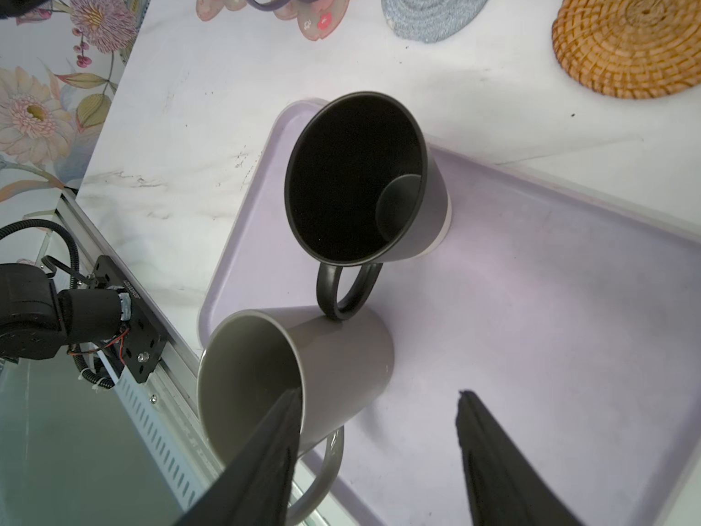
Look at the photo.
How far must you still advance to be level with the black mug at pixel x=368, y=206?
169mm
